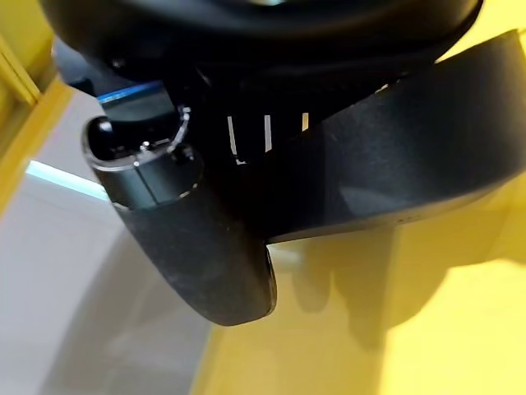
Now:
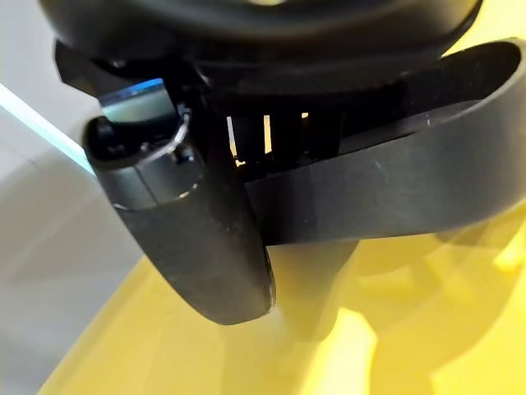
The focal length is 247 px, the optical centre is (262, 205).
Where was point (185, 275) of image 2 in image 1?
on the gripper
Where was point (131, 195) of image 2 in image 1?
on the gripper
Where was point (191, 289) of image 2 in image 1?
on the gripper
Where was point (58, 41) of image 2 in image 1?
on the gripper
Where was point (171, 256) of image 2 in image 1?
on the gripper
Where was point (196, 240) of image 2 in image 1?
on the gripper
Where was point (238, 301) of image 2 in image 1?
on the gripper
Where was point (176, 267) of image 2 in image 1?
on the gripper
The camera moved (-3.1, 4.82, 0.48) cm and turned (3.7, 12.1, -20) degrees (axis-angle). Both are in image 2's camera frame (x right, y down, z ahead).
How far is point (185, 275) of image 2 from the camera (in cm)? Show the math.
In image 1: it moves with the camera, so can't triangulate
Estimated depth ~ 7.2 cm
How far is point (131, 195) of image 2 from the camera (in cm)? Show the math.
In image 1: it moves with the camera, so can't triangulate
Estimated depth ~ 5.6 cm
